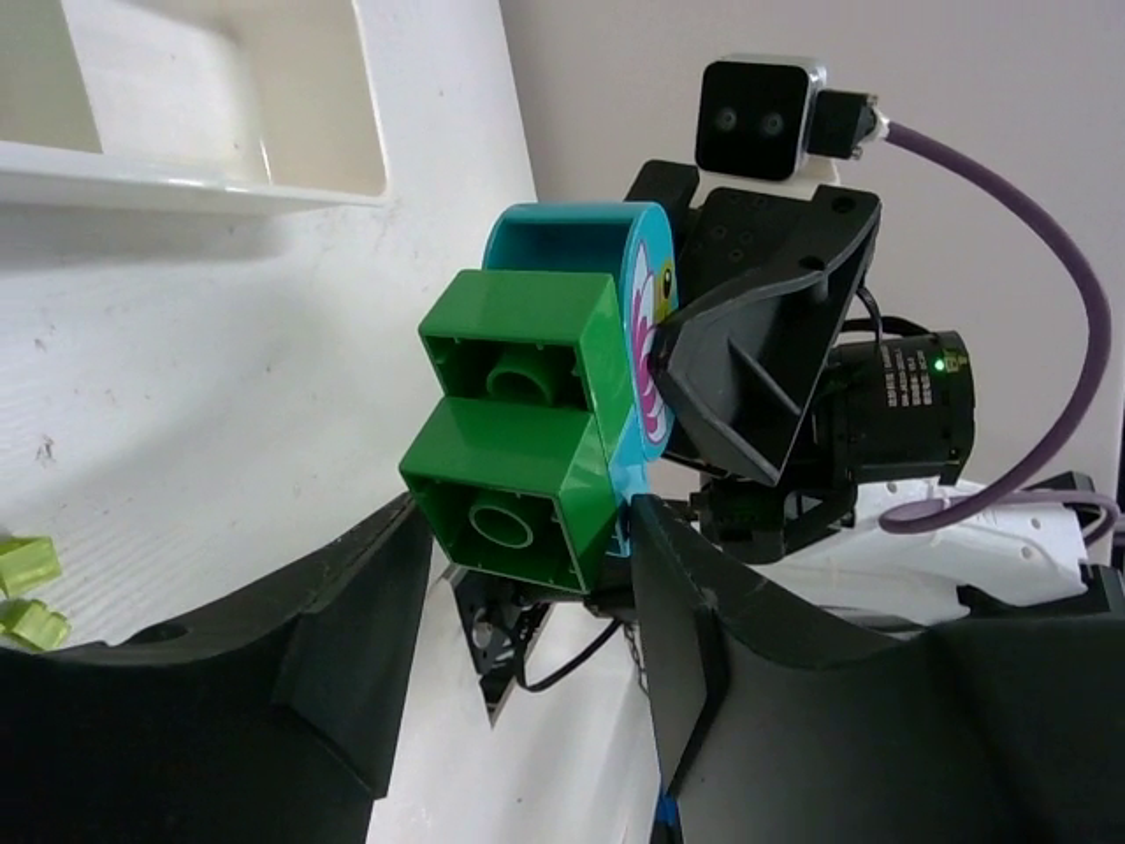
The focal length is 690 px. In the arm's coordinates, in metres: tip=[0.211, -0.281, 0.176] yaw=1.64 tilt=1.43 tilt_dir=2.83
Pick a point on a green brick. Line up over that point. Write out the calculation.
Green brick: pixel (510, 484)
Going straight down, the gripper lands at: (42, 541)
Error right in the picture ≈ -0.036 m (as if seen from straight overhead; perspective puts the point's pixel right of the landing spot)
Error up in the picture ≈ -0.003 m
Picture right, in the arm's axes = (cos(yaw), sin(yaw)) = (cos(1.64), sin(1.64)) = (-0.069, 0.998)
Picture up, in the arm's axes = (-sin(yaw), cos(yaw)) = (-0.998, -0.069)
Move = error right · picture right + error up · picture up = -0.036 · (-0.069, 0.998) + (-0.003) · (-0.998, -0.069) = (0.005, -0.036) m
Goal = tip + move = (0.211, -0.281) + (0.005, -0.036) = (0.216, -0.317) m
Length of the move = √(0.005² + (-0.036)²) = 0.036 m
Lined up to begin with (within 0.02 m)? 0.036 ≥ 0.02, so no
